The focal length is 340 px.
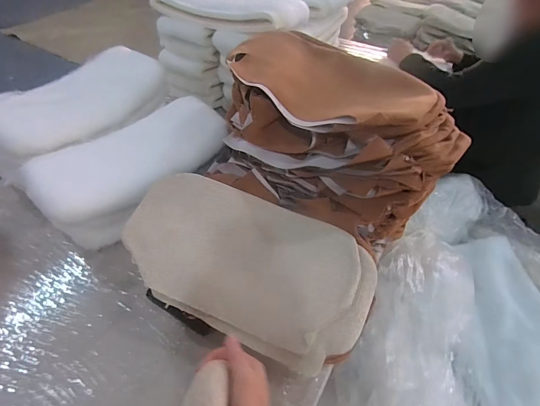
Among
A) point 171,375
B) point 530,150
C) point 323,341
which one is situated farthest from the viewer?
point 530,150

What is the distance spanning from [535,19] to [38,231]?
1524mm

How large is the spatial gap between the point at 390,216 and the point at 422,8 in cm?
185.1

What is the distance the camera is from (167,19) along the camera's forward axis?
1026 mm

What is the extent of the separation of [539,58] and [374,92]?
0.708 meters

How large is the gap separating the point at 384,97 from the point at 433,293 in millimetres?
431

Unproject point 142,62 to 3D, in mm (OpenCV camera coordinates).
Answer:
(-381, -418, 1011)

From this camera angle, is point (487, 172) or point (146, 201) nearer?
point (146, 201)

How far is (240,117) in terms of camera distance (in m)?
0.751

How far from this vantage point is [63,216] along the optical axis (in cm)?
73.6

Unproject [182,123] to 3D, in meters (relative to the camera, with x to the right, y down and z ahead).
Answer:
(-0.227, -0.206, 0.875)

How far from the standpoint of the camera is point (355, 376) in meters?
0.741

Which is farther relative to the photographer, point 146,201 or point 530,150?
point 530,150

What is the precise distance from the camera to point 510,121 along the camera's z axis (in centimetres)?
110.5

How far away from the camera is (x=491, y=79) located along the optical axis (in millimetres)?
1145

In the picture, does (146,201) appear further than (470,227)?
No

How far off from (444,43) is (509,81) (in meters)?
0.315

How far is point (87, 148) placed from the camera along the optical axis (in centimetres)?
80.6

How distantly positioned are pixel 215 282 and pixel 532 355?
0.801 meters

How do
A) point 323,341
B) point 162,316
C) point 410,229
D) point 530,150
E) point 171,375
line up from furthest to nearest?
point 530,150 → point 410,229 → point 162,316 → point 171,375 → point 323,341

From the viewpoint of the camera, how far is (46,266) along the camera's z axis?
783mm

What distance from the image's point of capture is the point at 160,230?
2.229 ft

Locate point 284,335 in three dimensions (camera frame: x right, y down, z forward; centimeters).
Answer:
(2.5, 22.5, 57.6)
